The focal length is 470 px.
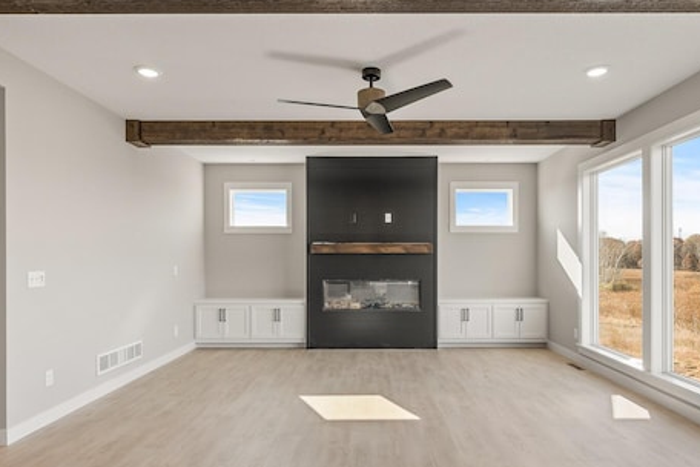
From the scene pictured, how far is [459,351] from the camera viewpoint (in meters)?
6.43

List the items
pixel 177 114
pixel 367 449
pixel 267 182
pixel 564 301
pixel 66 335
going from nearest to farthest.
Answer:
pixel 367 449
pixel 66 335
pixel 177 114
pixel 564 301
pixel 267 182

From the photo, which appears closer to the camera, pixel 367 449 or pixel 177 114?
pixel 367 449

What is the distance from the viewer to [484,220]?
23.4 ft

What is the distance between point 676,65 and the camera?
347cm

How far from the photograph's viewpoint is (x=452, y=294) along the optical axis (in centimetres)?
713

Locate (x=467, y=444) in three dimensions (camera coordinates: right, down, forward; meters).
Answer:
(0.81, 1.45, 3.11)

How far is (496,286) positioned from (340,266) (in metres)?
2.43

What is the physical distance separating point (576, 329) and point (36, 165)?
578cm

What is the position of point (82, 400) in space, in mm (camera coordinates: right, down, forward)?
(-2337, 1469, 4198)

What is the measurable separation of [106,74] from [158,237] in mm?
2355

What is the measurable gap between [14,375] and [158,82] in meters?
2.47

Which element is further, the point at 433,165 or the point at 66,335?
the point at 433,165

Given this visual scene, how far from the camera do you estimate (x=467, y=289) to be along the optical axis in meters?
7.12

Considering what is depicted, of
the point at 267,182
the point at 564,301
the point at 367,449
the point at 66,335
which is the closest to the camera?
the point at 367,449

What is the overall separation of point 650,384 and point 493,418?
5.43 feet

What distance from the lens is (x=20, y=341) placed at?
3.52 meters

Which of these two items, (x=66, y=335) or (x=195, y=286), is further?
(x=195, y=286)

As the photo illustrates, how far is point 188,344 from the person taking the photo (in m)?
6.61

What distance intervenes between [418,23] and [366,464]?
8.95 feet

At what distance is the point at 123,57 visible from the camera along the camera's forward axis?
11.8ft

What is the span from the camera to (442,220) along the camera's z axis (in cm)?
718

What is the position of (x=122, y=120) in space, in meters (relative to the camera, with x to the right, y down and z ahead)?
(-2.35, -1.15, 5.14)
